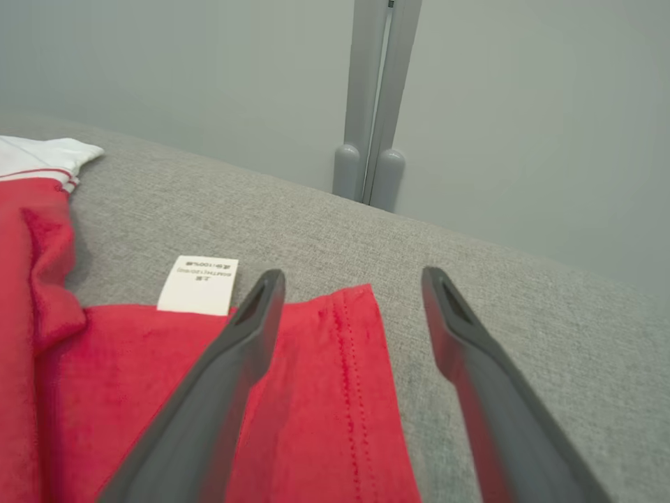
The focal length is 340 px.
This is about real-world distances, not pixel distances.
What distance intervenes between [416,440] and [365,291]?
0.213ft

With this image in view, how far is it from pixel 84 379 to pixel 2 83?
891 mm

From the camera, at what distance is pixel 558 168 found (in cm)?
43.1

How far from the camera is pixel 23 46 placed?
0.59 meters

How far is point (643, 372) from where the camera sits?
6.21 inches

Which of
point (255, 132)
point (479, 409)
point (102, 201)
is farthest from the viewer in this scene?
point (255, 132)

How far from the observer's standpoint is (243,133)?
0.55m

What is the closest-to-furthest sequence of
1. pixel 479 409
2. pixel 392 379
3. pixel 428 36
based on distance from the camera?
pixel 479 409 → pixel 392 379 → pixel 428 36

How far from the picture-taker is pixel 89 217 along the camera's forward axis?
7.80 inches

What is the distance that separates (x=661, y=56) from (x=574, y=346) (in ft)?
1.19

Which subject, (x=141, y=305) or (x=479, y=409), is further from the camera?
(x=141, y=305)

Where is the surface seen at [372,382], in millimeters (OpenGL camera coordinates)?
(14, -50, -133)

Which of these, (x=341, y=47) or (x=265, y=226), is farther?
(x=341, y=47)

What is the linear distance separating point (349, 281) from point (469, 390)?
113 millimetres

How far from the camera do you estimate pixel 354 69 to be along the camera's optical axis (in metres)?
0.44

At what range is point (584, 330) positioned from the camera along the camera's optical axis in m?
0.17

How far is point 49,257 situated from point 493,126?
17.99 inches

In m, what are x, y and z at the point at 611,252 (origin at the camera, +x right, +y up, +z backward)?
(0.392, -0.002, -0.476)

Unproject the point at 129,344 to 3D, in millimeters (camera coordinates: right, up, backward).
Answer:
(-80, -36, -134)

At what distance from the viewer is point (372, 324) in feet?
0.49

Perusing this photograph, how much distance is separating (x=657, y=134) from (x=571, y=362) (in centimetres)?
37.8

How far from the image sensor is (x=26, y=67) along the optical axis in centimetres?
62.0

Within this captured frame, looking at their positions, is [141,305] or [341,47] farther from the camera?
[341,47]
